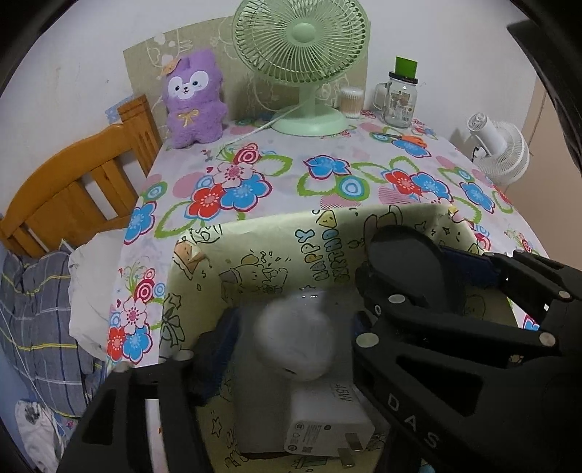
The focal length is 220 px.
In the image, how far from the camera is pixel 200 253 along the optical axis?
4.97 inches

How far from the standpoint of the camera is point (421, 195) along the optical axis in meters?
0.286

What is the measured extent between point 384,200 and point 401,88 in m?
0.341

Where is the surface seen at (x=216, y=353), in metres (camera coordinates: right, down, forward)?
(-0.030, 0.038, 0.077)

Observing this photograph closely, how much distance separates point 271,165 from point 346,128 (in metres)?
0.216

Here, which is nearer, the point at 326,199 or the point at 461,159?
the point at 326,199

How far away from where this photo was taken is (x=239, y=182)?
12.09 inches

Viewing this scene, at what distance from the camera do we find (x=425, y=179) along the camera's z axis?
31.0 centimetres

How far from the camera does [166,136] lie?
1.442 ft

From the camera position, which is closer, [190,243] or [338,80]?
[190,243]

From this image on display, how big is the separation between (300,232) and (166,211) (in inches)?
9.64

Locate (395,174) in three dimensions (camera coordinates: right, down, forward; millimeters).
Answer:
(164, -128, 316)

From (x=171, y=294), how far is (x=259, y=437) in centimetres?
12.4

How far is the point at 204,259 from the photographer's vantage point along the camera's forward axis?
13.0cm

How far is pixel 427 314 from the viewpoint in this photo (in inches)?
2.49

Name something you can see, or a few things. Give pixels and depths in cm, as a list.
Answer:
- white charger (327, 426): 9.1 cm

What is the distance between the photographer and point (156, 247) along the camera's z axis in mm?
243

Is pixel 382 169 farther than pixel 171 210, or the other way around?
pixel 382 169
